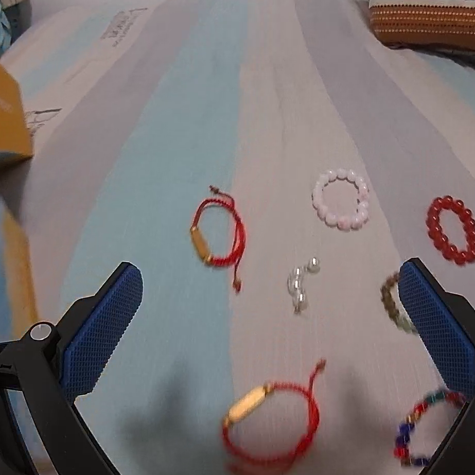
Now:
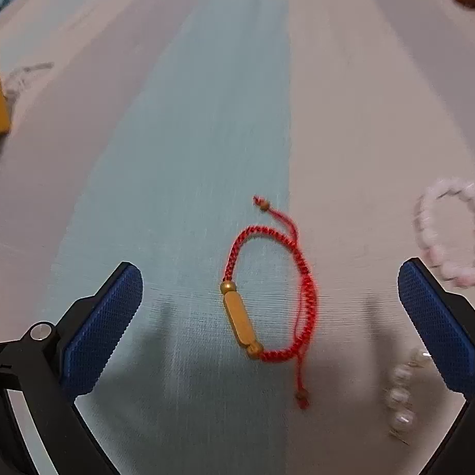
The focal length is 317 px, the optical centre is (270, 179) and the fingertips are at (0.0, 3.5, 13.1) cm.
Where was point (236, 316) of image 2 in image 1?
[199, 242]
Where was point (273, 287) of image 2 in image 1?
[220, 229]
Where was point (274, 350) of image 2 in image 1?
[220, 258]
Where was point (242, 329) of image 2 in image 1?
[202, 248]
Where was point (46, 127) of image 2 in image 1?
[65, 153]
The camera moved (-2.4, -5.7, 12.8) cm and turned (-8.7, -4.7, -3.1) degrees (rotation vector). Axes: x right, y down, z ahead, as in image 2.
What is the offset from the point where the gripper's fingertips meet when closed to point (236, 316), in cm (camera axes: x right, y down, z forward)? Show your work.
Same point in image 1: (199, 242)
Lens distortion: significant, but it mostly cancels in the depth
With the camera's turn undone = (199, 242) rotated by (8.7, 4.7, 3.1) degrees = (225, 189)
Shift in y = 189 − 316 = -127 px
Pixels from centre = 189 − 179 = 10 px
Depth = (focal length × move down − pixels from centre × move ahead) / shift = (317 × (-5.7) − 10 × 12.8) / (-127) = (-1806.9 − 128) / (-127) = -1934.9 / (-127) = 15.2 cm
Right of the camera ≈ -1.7 cm
Down from the camera ≈ 7.1 cm
From the fingertips = (right, down, depth) − fingertips = (-1.7, 7.1, 15.2) − (0.0, 3.5, 13.1) = (-1.7, 3.6, 2.1) cm
Between the fingers? no
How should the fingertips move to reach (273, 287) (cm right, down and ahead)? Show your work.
Same point in image 1: (220, 229)
Lens distortion: small
With the camera's turn undone = (220, 229) rotated by (8.7, 4.7, 3.1) degrees = (246, 178)
Shift in y = 178 − 287 = -109 px
Pixels from centre = 178 − 179 = -1 px
Depth = (focal length × move down − pixels from centre × move ahead) / shift = (317 × (-5.7) − (-1) × 12.8) / (-109) = (-1806.9 − (-12.8)) / (-109) = -1794.1 / (-109) = 16.5 cm
Right of the camera ≈ 0.2 cm
Down from the camera ≈ 5.9 cm
From the fingertips = (right, down, depth) − fingertips = (0.2, 5.9, 16.5) − (0.0, 3.5, 13.1) = (0.2, 2.4, 3.4) cm
Between the fingers? no
